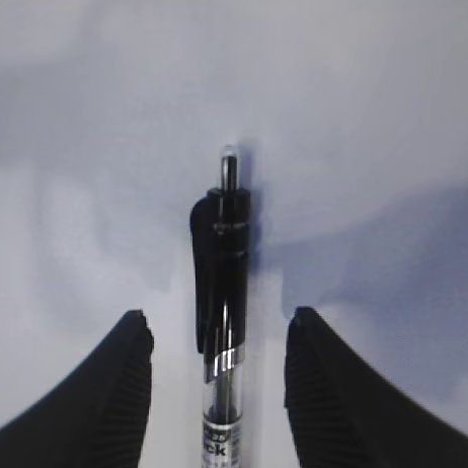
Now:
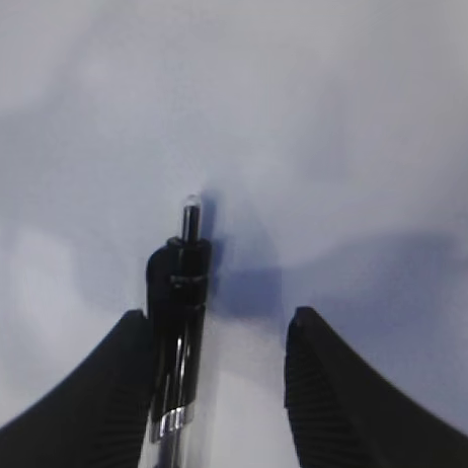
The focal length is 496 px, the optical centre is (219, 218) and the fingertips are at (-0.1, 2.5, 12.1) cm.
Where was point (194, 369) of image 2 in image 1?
[241, 313]
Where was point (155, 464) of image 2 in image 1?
[211, 404]
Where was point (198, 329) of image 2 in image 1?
[242, 275]
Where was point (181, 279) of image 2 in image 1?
[223, 226]
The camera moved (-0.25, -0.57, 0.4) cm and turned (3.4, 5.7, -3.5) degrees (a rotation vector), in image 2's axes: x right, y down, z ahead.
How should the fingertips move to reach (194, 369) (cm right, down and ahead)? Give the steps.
Match in image 1: (241, 313)
Lens distortion: small
Corrected for the turn = (241, 313) rotated by (-3.4, -5.7, 3.5) degrees = (185, 344)
Disparity in y = 344 - 369 = -25 px
Pixels from centre = 344 - 218 = 126 px
Depth = (focal length · move down - pixels from centre · move ahead) / disparity = (496 · (-0.57) - 126 · 0.4) / (-25) = (-282.72 - 50.4) / (-25) = -333.12 / (-25) = 13.3 cm
Right of the camera = (x - centre x) · depth / focal length = (194 - 219) · 13.3 / 496 = -0.7 cm
Down from the camera = (y - centre y) · depth / focal length = (369 - 218) · 13.3 / 496 = 4.0 cm
From the fingertips = (right, down, depth) - fingertips = (-0.7, 4.0, 13.3) - (-0.1, 2.5, 12.1) = (-0.6, 1.5, 1.2) cm
Is that point where the fingertips would close? no
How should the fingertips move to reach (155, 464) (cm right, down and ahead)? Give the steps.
Match in image 1: (211, 404)
Lens distortion: small
Corrected for the turn = (211, 404) rotated by (-3.4, -5.7, 3.5) degrees = (148, 438)
Disparity in y = 438 - 464 = -26 px
Pixels from centre = 438 - 218 = 220 px
Depth = (focal length · move down - pixels from centre · move ahead) / disparity = (496 · (-0.57) - 220 · 0.4) / (-26) = (-282.72 - 88) / (-26) = -370.72 / (-26) = 14.3 cm
Right of the camera = (x - centre x) · depth / focal length = (155 - 219) · 14.3 / 496 = -1.8 cm
Down from the camera = (y - centre y) · depth / focal length = (464 - 218) · 14.3 / 496 = 7.1 cm
From the fingertips = (right, down, depth) - fingertips = (-1.8, 7.1, 14.3) - (-0.1, 2.5, 12.1) = (-1.7, 4.6, 2.2) cm
Is that point where the fingertips would close? no
